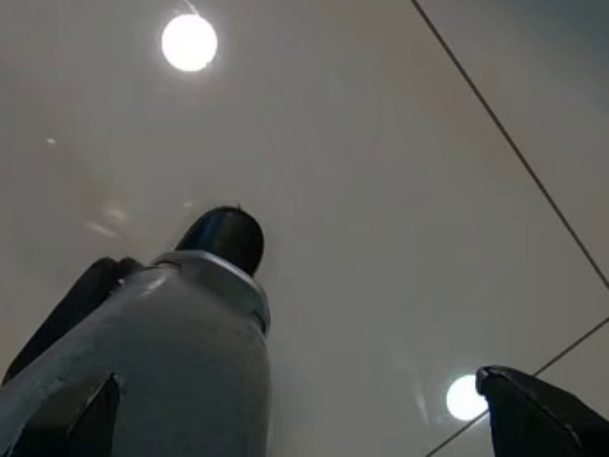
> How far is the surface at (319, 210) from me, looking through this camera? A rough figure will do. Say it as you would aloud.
five hundred ninety-five millimetres
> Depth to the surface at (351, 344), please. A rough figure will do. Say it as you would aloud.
six hundred seven millimetres
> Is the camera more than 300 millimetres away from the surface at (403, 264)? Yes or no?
yes
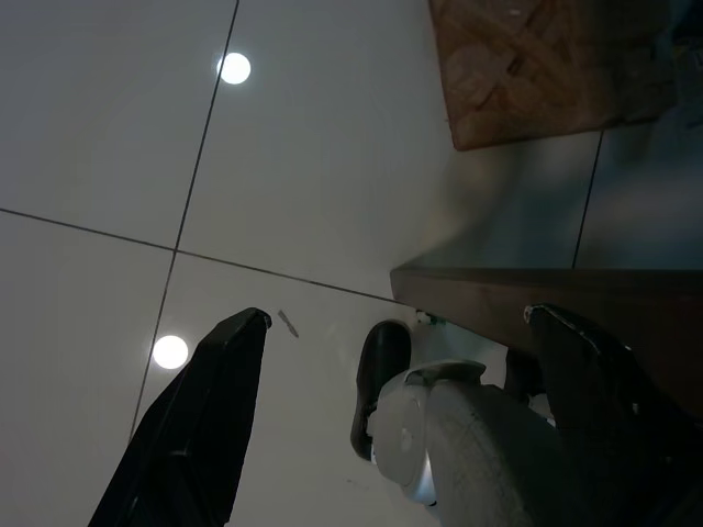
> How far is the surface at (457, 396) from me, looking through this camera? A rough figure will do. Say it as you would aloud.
two hundred fifty-six millimetres
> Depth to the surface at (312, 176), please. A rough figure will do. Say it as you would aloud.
six hundred forty-one millimetres
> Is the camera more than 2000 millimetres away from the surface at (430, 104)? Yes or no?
no
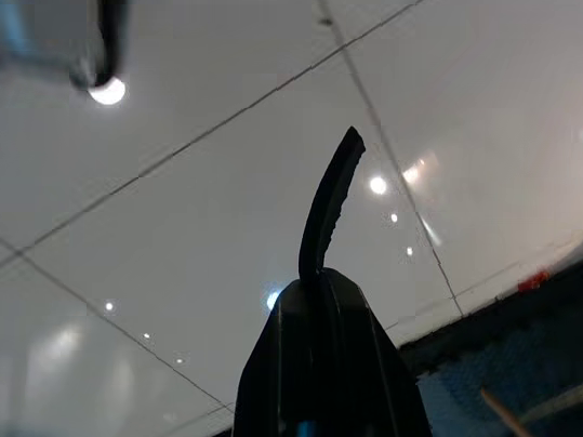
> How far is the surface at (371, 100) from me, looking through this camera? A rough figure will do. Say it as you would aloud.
eight hundred eight millimetres
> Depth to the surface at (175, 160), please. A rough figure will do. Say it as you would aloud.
seven hundred seventy-eight millimetres
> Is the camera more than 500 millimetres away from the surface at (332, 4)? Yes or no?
yes
